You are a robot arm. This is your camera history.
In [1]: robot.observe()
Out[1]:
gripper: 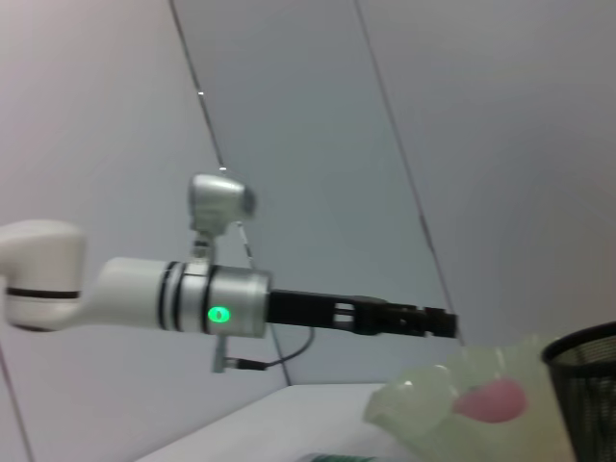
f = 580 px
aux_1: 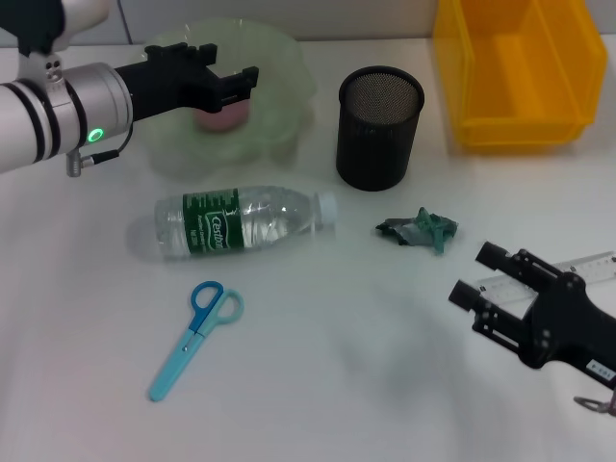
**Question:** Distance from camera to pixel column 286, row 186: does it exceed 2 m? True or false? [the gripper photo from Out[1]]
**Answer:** False

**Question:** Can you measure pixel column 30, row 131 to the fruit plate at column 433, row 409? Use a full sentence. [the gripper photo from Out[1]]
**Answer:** The actual distance between pixel column 30, row 131 and the fruit plate at column 433, row 409 is close to 0.670 m.

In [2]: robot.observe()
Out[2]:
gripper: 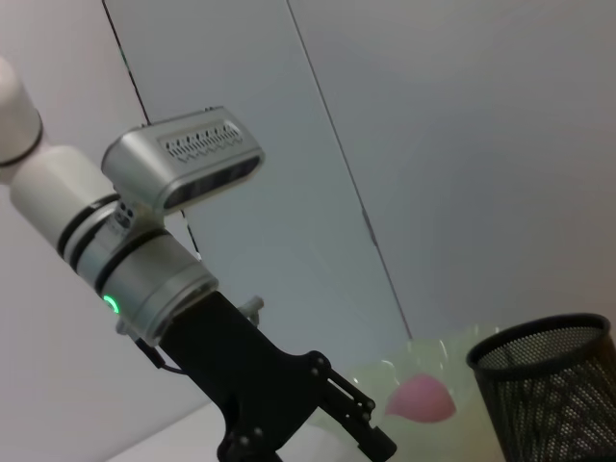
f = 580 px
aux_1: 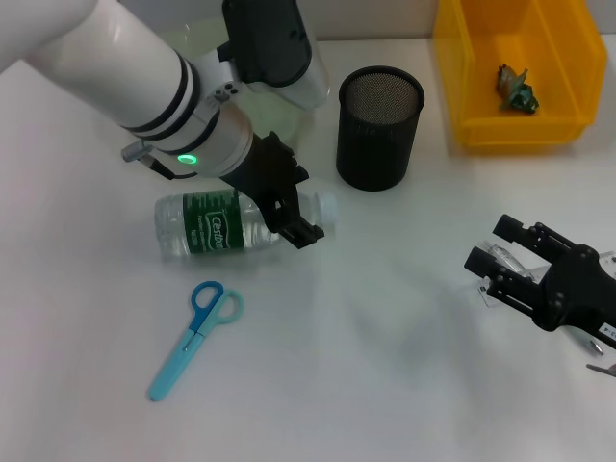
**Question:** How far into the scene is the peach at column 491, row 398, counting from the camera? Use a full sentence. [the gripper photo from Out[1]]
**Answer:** The depth of the peach at column 491, row 398 is 0.502 m.

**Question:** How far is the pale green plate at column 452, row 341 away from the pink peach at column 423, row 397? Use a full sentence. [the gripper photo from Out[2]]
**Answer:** The estimated distance from the pink peach at column 423, row 397 to the pale green plate at column 452, row 341 is 0.127 m.

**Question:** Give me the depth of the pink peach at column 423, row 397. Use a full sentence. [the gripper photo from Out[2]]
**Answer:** The distance from the camera to the pink peach at column 423, row 397 is 0.498 m.

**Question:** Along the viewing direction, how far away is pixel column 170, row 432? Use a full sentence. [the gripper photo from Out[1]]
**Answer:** Pixel column 170, row 432 sits 0.886 m from the camera.

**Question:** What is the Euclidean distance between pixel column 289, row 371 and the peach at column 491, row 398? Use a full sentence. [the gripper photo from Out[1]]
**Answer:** The straight-line distance between pixel column 289, row 371 and the peach at column 491, row 398 is 0.549 m.

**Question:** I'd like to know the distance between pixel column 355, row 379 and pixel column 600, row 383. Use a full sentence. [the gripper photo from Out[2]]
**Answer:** Taking depth into account, pixel column 355, row 379 and pixel column 600, row 383 are 0.322 m apart.

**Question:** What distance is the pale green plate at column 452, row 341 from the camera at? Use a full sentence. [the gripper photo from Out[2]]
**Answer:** The estimated depth of the pale green plate at column 452, row 341 from the camera is 0.611 m.

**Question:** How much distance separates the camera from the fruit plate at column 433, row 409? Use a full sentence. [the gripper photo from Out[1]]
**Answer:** By my estimate, the fruit plate at column 433, row 409 is 0.574 m from the camera.

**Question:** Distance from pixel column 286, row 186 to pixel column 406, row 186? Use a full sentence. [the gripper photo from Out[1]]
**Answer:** From pixel column 406, row 186 to pixel column 286, row 186 it is 0.237 m.

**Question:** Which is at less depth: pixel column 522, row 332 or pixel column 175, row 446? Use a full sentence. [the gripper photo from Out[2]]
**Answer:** Between pixel column 522, row 332 and pixel column 175, row 446, the one that comes first in depth is pixel column 522, row 332.

